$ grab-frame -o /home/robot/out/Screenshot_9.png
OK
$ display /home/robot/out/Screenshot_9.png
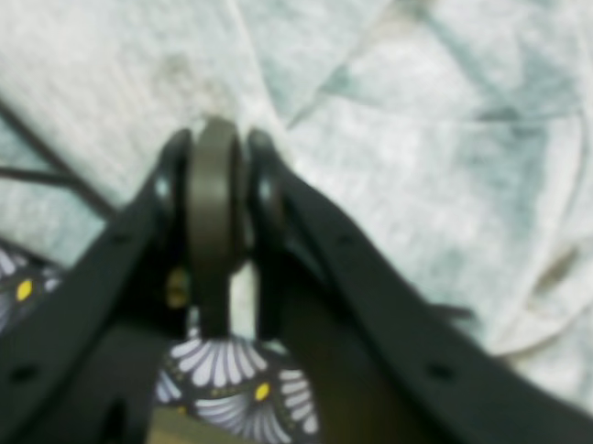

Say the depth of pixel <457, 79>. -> 14.1 centimetres
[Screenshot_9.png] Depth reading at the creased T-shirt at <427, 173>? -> 14.6 centimetres
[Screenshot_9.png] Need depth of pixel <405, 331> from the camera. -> 6.6 centimetres
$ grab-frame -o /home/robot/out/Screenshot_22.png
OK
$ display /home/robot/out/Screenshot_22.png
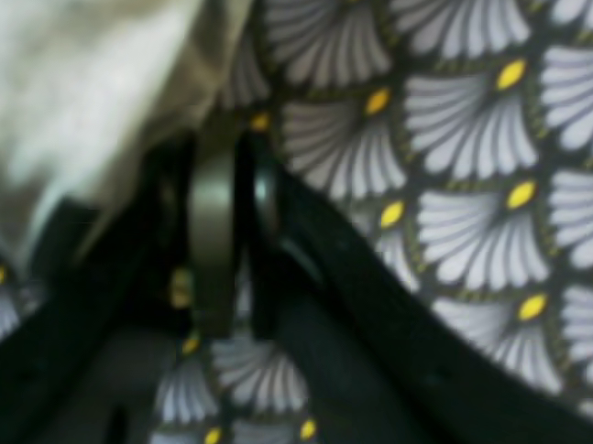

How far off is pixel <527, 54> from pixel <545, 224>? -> 3.8 centimetres
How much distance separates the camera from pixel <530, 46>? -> 11.3 centimetres
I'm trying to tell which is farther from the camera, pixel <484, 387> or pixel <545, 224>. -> pixel <545, 224>
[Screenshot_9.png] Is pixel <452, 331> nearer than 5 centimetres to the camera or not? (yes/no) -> no
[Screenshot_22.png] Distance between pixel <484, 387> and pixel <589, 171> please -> 7.8 centimetres
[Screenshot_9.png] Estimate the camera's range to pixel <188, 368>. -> 15.1 centimetres
